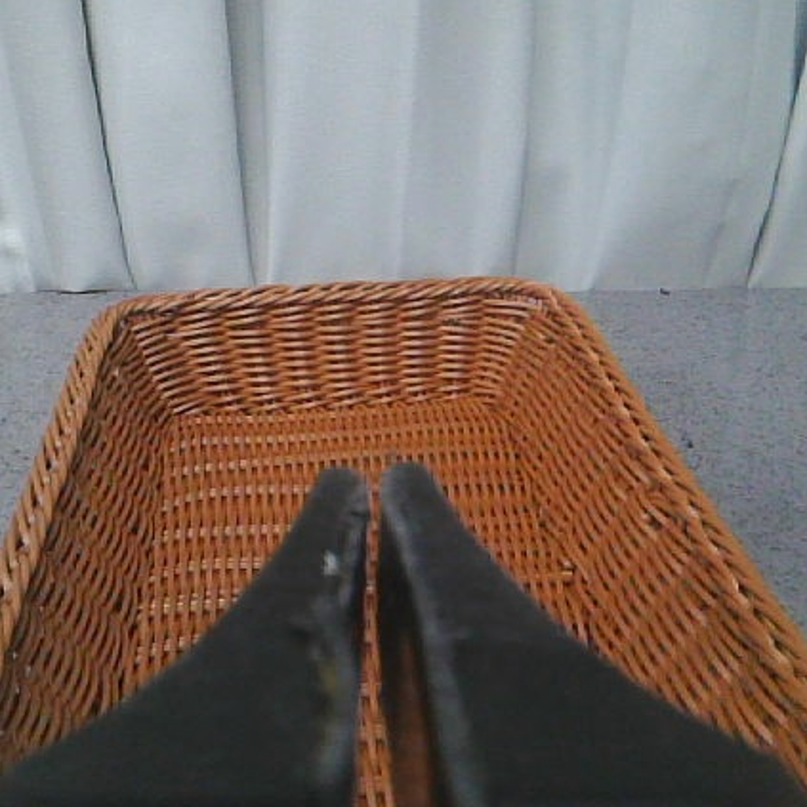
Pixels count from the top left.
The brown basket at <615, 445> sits 37.8 centimetres from the camera.
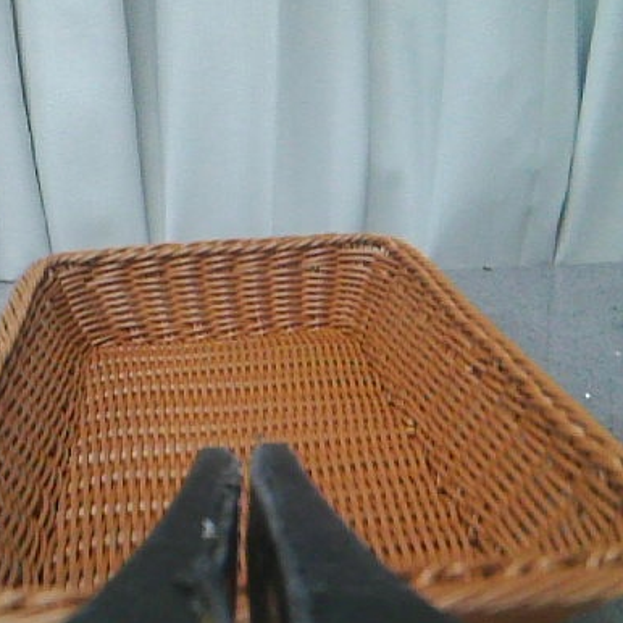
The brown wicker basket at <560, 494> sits 28.7 centimetres from the camera.
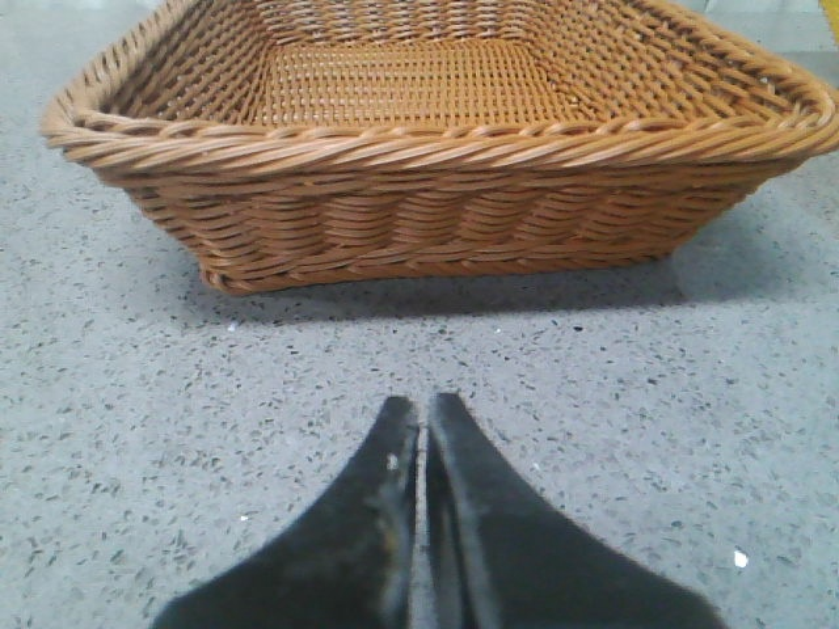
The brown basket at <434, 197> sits 19.1 centimetres from the camera.
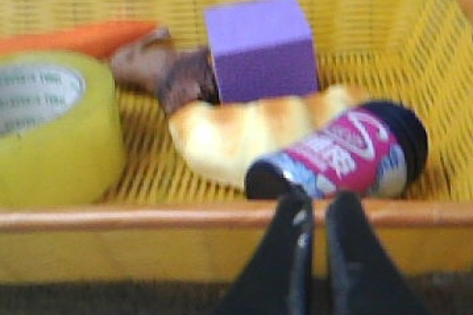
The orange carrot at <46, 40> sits 42.9 centimetres from the camera.
